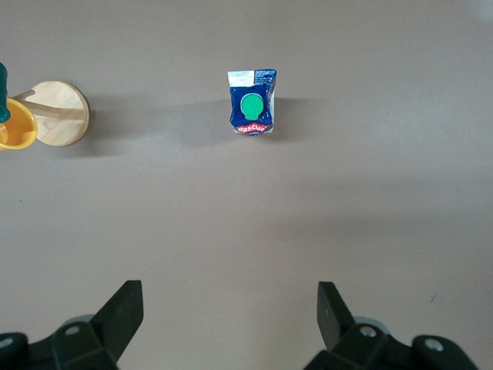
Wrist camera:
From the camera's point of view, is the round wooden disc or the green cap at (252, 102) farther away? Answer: the round wooden disc
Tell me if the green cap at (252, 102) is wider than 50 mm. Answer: no
